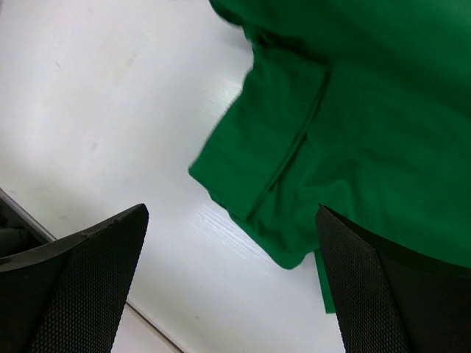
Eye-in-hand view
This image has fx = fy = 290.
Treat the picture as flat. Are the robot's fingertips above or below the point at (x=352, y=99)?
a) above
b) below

b

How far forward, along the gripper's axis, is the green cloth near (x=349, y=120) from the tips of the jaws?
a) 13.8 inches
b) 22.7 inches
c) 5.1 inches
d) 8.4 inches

c

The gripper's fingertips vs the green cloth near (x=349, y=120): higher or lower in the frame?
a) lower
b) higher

a

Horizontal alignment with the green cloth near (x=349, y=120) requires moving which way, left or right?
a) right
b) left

a

